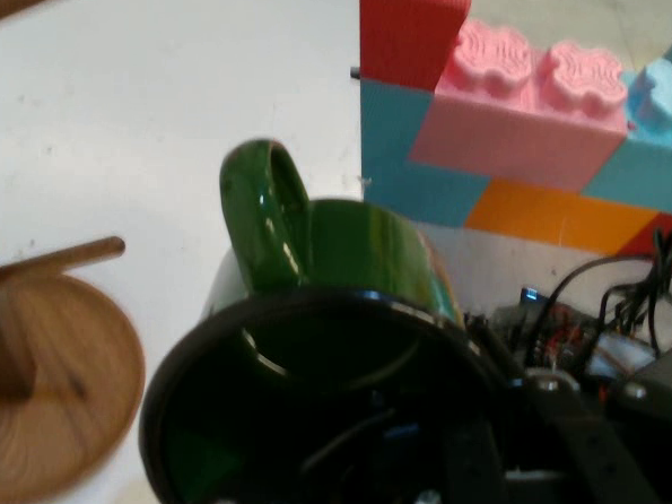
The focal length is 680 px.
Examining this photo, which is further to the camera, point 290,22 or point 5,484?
point 290,22

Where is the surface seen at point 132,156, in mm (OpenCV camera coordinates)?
(-155, -73, 526)

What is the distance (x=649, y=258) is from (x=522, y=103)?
0.491 meters

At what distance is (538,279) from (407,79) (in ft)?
1.584

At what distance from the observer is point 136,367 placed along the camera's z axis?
418 millimetres

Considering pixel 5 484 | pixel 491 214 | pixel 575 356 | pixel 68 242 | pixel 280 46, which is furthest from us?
pixel 491 214

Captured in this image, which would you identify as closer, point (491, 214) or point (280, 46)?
point (280, 46)

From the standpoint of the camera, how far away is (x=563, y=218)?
120.8 centimetres

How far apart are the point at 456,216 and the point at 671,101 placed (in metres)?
0.387

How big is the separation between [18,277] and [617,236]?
1156 mm

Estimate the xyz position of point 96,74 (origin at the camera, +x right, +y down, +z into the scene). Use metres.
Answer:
(-0.195, -0.145, 0.563)

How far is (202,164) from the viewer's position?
1.754ft

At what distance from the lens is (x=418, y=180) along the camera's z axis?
114.6 centimetres

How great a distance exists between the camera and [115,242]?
282 mm

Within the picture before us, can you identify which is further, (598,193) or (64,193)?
(598,193)

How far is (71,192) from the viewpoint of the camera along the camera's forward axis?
49.9 centimetres

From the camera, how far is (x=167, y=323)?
0.461 meters

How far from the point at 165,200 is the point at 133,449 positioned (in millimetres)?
183

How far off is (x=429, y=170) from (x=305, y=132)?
0.578m

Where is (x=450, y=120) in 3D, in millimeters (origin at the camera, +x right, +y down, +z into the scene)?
(170, -196, 1015)

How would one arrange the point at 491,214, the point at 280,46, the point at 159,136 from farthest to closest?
1. the point at 491,214
2. the point at 280,46
3. the point at 159,136

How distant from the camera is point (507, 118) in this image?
39.61 inches

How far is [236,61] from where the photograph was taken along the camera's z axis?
59.9 centimetres
